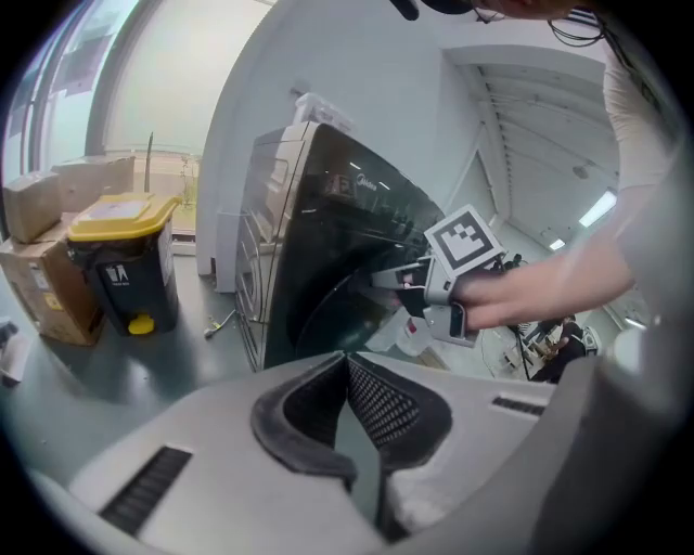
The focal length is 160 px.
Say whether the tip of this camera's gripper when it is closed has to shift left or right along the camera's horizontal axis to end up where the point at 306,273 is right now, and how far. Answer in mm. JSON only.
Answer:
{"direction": "left", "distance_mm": 80}

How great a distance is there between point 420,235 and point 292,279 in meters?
0.38

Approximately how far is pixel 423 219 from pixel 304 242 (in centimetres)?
33.6

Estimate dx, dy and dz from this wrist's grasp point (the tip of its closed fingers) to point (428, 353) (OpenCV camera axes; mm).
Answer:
(762, 707, 1271)

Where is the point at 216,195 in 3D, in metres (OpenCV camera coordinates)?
(-0.715, -0.428, 0.702)

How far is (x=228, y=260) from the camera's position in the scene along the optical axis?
78.2 cm

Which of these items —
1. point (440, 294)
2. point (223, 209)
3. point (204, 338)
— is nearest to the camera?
point (440, 294)

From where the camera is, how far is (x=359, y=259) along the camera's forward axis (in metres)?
0.34

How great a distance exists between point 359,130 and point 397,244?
3.256 ft

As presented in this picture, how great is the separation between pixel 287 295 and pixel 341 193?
7.60 inches

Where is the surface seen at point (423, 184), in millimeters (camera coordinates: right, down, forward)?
(771, -915, 1470)

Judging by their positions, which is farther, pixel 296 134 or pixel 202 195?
pixel 202 195

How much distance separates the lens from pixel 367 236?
0.31 meters

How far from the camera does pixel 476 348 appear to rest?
2.09 metres

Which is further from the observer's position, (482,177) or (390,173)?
(482,177)

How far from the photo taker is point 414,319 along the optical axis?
1132 millimetres

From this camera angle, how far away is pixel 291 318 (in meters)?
0.32

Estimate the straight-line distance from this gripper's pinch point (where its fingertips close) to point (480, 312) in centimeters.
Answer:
16.7

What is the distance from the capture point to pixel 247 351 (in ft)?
2.10

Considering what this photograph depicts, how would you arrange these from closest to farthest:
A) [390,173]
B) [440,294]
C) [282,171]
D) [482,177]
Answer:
1. [440,294]
2. [282,171]
3. [390,173]
4. [482,177]

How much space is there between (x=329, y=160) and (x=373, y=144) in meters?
1.12

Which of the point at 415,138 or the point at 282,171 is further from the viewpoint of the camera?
the point at 415,138

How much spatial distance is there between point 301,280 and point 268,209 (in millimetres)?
144

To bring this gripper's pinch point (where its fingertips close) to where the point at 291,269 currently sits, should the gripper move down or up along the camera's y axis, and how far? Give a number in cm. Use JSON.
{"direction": "up", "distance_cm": 6.1}

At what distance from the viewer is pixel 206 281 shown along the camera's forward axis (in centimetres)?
87.0

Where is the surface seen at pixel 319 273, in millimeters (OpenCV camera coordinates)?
(-52, -1, 296)

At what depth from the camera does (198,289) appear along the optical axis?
0.80 m
